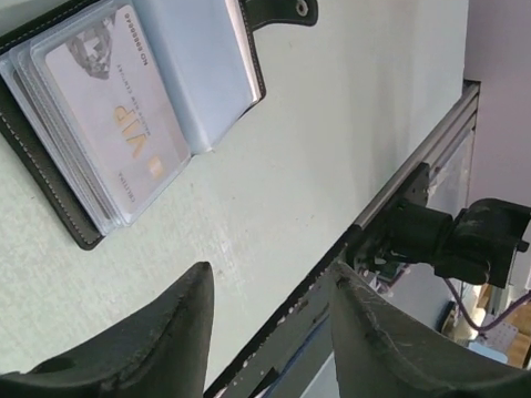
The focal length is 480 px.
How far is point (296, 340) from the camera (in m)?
0.465
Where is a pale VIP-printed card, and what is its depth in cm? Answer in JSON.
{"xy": [101, 64], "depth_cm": 20.9}
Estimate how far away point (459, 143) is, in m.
0.721
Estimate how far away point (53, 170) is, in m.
0.212
